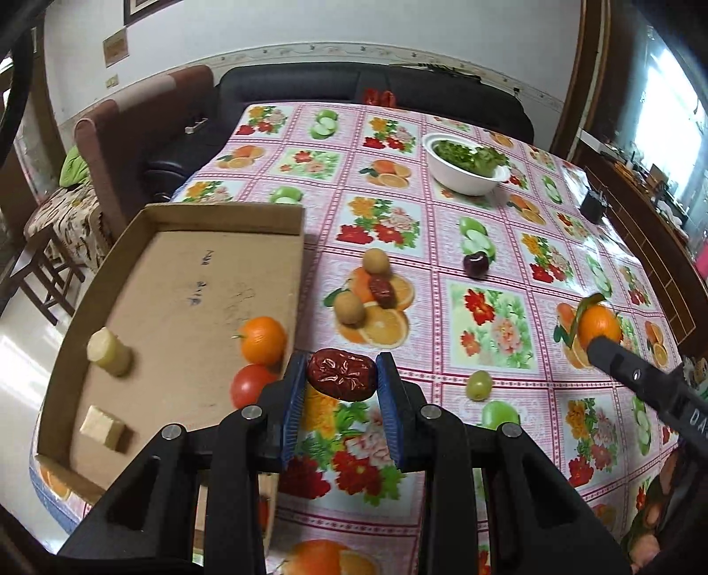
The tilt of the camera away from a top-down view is 38°.
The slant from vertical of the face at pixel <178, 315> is 88°.
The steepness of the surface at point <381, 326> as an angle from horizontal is 1°.
